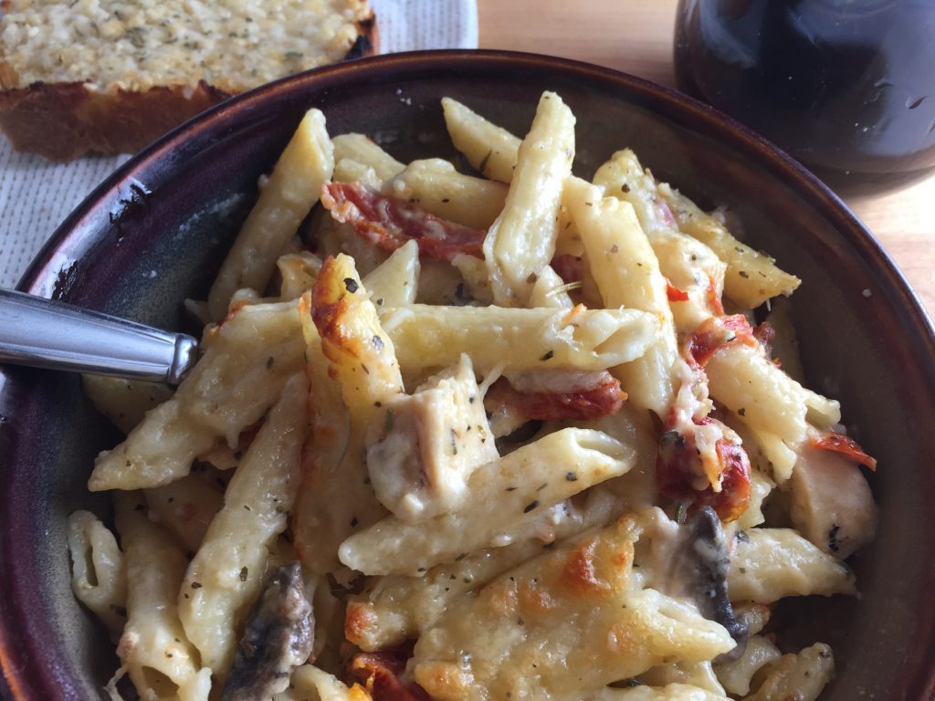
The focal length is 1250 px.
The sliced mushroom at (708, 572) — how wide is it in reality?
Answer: 0.4 in
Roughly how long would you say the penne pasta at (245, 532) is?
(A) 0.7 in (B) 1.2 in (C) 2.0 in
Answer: (C) 2.0 in
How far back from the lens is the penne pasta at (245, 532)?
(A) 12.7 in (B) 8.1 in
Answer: (B) 8.1 in
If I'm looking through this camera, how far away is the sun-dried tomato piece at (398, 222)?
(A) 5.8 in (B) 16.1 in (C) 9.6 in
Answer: (C) 9.6 in
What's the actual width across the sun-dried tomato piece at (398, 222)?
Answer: 0.4 in
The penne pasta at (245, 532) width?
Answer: 0.4 in
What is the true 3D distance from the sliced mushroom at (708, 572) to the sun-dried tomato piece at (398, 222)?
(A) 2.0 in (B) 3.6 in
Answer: (B) 3.6 in
